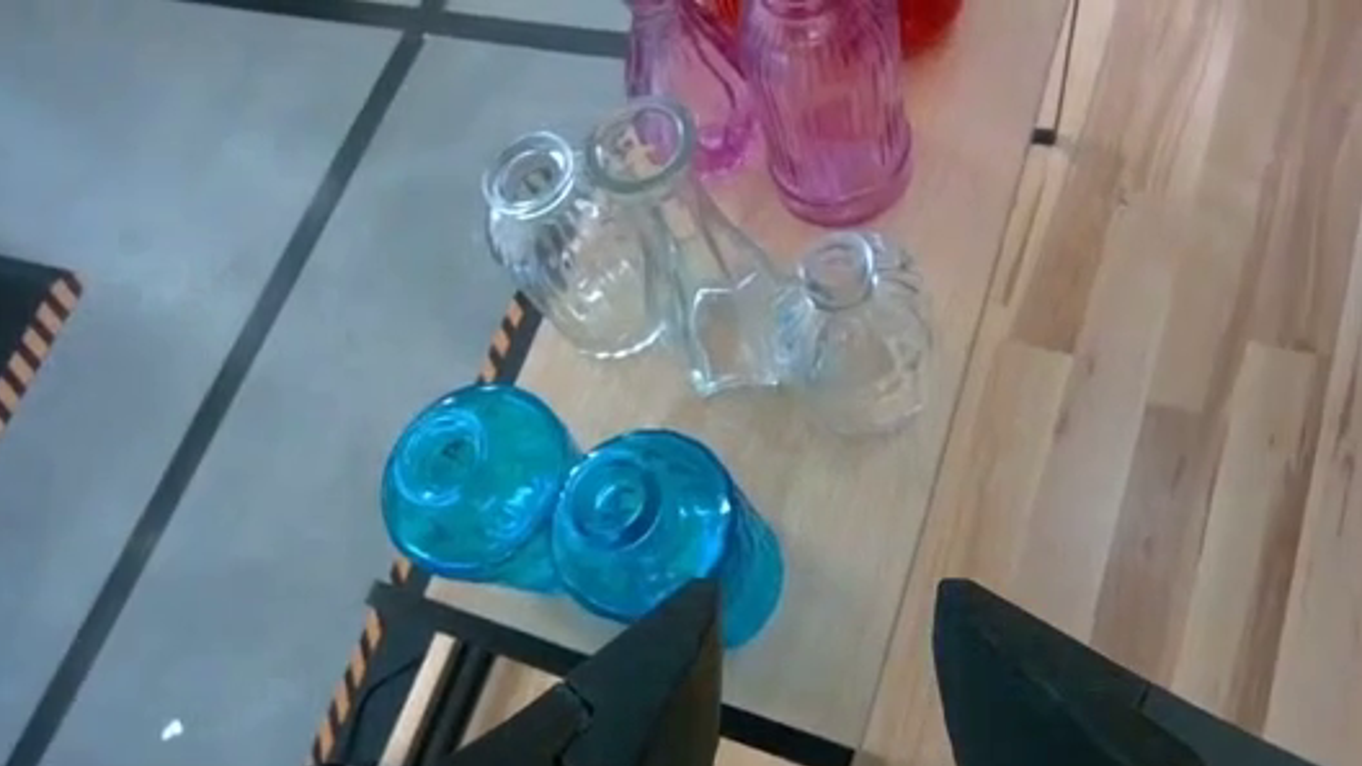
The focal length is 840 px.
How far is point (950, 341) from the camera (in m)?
0.349
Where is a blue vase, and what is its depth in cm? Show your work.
Pixel: (486, 452)
Opposite edges: (463, 579), (493, 386)
Apparent size = √((493 − 463)² + (579 − 386)²) = 195 px
Real size ≈ 6.6 cm
Depth = focal length × real size / apparent size = 840 × 6.6 / 195 = 28.4 cm
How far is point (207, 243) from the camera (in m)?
1.880
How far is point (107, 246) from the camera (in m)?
1.946
